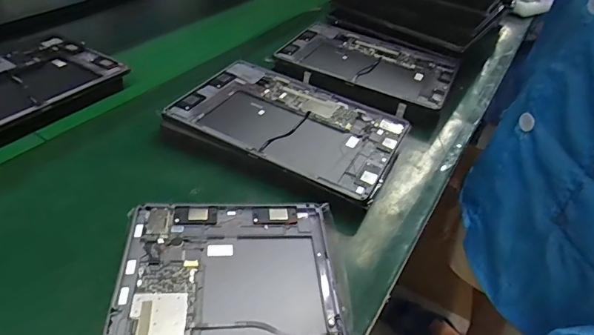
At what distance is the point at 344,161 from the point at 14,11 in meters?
0.941

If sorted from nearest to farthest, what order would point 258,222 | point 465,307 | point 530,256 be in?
point 258,222 < point 530,256 < point 465,307

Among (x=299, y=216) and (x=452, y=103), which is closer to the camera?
(x=299, y=216)

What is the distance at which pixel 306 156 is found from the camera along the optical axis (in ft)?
1.444

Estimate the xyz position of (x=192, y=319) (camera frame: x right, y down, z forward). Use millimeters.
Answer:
(-74, 109, 297)

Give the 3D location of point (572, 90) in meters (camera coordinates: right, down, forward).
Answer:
(0.238, -0.067, 0.359)

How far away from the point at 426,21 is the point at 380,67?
107 mm

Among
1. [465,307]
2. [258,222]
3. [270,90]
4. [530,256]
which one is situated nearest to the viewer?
[258,222]

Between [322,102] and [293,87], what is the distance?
48 millimetres

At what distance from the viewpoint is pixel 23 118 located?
0.460 meters

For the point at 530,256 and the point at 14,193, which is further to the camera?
the point at 530,256

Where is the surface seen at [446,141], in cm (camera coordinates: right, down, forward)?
(19.0, -3.3, 52.6)

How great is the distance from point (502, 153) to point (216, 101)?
1.118 ft

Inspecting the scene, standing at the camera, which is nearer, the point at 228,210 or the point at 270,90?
the point at 228,210

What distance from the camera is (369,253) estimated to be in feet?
1.302

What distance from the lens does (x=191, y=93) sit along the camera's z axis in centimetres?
50.5

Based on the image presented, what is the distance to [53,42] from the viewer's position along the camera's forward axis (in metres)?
0.592

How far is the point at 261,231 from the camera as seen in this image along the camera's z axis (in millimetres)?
364

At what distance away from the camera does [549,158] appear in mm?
408

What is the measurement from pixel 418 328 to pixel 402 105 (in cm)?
81.7

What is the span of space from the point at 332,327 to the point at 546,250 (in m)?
0.259

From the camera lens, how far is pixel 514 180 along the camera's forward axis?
456 millimetres

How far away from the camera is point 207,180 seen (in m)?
0.430
